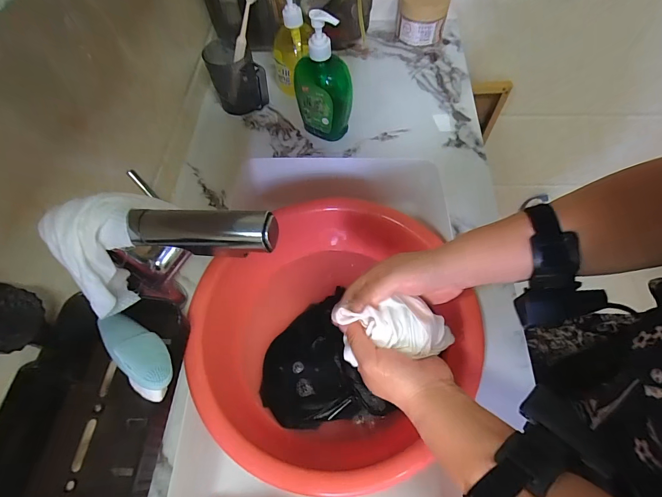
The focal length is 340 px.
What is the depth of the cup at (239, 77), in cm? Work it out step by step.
Opposite edges: (218, 38), (248, 113)
Physical size ~ 14.2 cm
Size in pixels = sqrt((248 - 218)**2 + (113 - 38)**2) = 81 px
Depth = focal length * physical size / size in pixels = 340 * 14.2 / 81 = 59.6 cm
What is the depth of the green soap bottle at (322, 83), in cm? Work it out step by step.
Opposite edges: (322, 9), (322, 139)
Physical size ~ 19.4 cm
Size in pixels = 139 - 9 = 130 px
Depth = focal length * physical size / size in pixels = 340 * 19.4 / 130 = 50.7 cm
